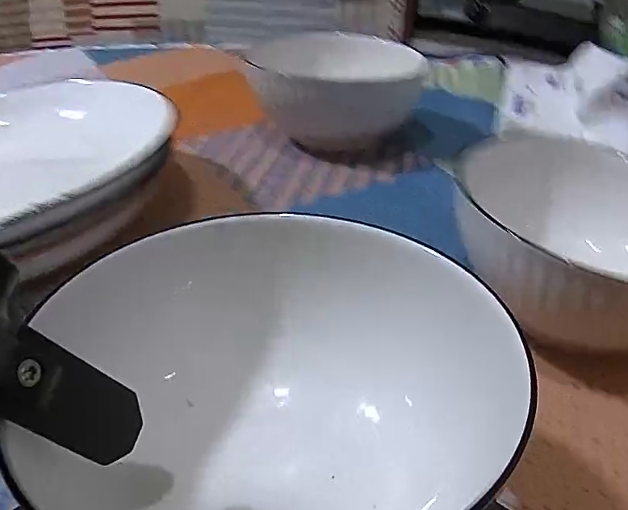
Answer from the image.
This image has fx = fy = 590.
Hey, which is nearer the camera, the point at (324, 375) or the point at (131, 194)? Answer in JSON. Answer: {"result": "point at (324, 375)"}
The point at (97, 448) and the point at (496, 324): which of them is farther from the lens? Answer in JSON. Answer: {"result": "point at (496, 324)"}
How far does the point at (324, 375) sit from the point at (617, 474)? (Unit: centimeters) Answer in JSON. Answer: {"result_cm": 11.7}
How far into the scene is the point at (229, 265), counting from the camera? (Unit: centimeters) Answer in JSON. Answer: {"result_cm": 17.1}
